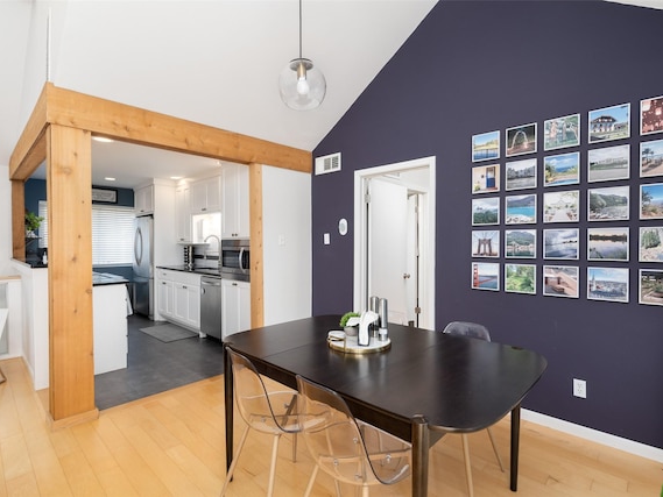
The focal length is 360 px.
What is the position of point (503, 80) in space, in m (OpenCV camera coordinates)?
(1.31, -1.27, 2.71)

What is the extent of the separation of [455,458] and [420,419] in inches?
56.1

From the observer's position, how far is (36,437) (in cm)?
241

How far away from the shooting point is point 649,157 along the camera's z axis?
83.6 inches

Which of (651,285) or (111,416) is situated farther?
(111,416)

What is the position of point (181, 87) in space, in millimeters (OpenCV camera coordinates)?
(-1191, -1276, 2864)

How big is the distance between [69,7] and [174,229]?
176 inches

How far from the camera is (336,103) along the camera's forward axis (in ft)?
12.0

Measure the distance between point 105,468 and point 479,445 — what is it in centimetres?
227

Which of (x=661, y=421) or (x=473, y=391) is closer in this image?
(x=473, y=391)

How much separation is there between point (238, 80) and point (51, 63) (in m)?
1.26

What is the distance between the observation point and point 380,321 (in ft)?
6.39

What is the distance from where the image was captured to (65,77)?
2.44 m

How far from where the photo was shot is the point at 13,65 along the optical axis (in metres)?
3.25

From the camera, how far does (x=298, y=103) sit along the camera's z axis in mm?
2072

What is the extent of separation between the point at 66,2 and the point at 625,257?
12.0ft

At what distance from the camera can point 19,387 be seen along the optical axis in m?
3.25

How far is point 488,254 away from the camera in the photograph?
9.17ft

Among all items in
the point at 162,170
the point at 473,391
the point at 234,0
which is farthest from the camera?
the point at 162,170

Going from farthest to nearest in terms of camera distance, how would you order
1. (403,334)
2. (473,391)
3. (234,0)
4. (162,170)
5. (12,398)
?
(162,170), (12,398), (234,0), (403,334), (473,391)

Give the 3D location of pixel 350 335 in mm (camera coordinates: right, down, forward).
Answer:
(101, 468, 1928)

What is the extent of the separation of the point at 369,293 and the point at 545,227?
1.79m
